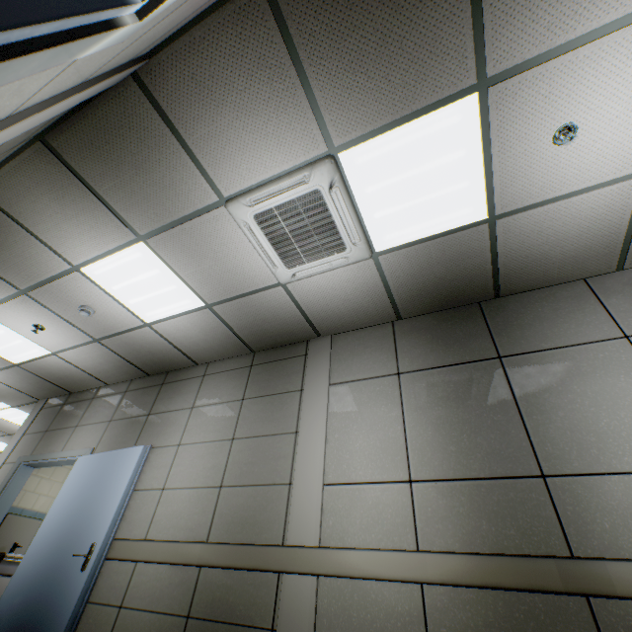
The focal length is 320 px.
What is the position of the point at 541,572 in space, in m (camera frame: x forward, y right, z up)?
(1.90, 1.35, -1.54)

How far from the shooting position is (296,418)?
11.1 feet

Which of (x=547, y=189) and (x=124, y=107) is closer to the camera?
(x=124, y=107)

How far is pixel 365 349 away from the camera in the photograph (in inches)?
141

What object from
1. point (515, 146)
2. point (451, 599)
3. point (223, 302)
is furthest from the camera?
point (223, 302)

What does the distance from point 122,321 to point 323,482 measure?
124 inches

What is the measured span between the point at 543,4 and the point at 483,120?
56 centimetres

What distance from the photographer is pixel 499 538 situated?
211 cm

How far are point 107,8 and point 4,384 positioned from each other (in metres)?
7.45

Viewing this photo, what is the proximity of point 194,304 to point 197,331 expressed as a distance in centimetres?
52

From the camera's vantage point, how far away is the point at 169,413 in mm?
4316

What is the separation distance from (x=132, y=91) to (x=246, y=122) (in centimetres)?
77

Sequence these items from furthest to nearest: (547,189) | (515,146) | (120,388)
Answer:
(120,388)
(547,189)
(515,146)

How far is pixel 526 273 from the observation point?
9.82 feet

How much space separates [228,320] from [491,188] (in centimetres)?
300

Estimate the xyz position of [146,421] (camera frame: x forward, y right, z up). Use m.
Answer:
(4.41, -2.37, -1.47)

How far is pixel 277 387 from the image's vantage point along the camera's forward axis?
378 cm

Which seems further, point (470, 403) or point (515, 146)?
point (470, 403)

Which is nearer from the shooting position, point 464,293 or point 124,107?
point 124,107

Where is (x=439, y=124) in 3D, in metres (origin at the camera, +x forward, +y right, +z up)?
(2.13, 0.84, 1.29)

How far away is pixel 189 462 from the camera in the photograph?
143 inches

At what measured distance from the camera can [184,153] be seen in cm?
241

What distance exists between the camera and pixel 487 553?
2.05m
